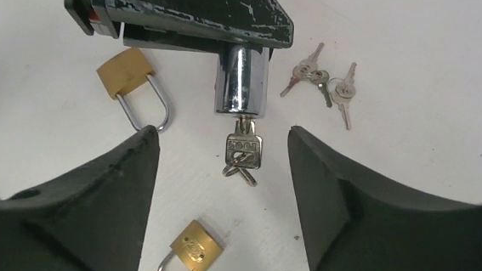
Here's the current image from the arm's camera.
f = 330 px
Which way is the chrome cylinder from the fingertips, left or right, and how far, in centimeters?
Right 0.8 centimeters.

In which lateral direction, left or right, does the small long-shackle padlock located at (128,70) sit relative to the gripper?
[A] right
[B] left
B

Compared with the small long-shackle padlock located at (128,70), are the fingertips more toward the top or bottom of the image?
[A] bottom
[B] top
A

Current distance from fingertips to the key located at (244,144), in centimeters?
1.2 centimeters.

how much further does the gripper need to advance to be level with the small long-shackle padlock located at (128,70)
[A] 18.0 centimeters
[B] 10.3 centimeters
A

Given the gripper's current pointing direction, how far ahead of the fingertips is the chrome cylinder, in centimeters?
2.2 centimeters.

